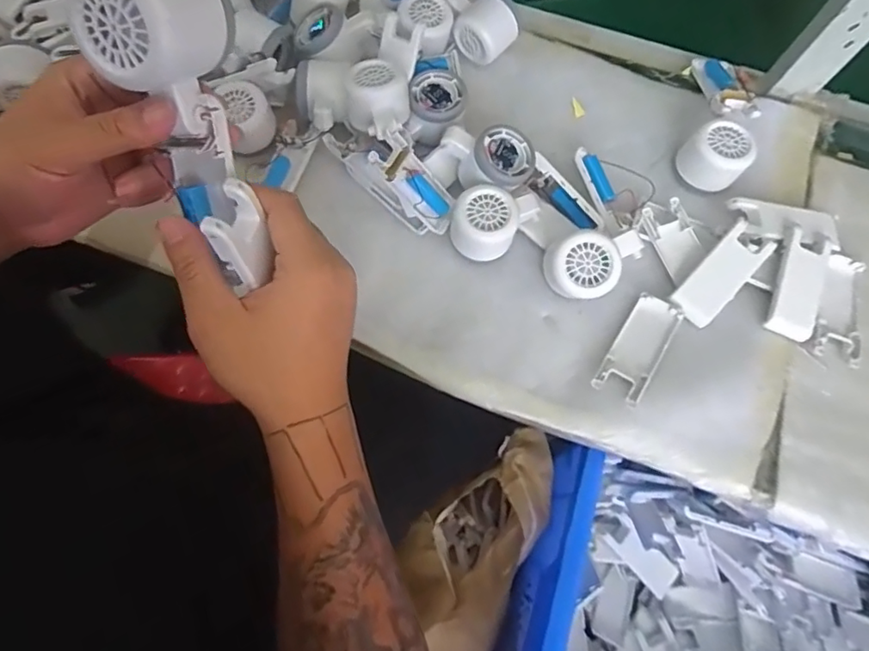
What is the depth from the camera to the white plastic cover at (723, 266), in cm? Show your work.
Opposite edges: (759, 232), (684, 317)
Real size parallel to the image plane ≈ 10.1 cm
Size in the image = sqrt((759 - 684)^2 + (317 - 232)^2) = 113 px
Focal length ≈ 540 px
Depth = focal length * real size / size in the image = 540 * 10.1 / 113 = 48.3 cm
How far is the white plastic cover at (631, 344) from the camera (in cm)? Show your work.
Opposite edges: (676, 307), (626, 400)
Real size parallel to the image plane ≈ 9.1 cm
Size in the image = sqrt((676 - 626)^2 + (400 - 307)^2) = 106 px
Depth = focal length * real size / size in the image = 540 * 9.1 / 106 = 46.4 cm
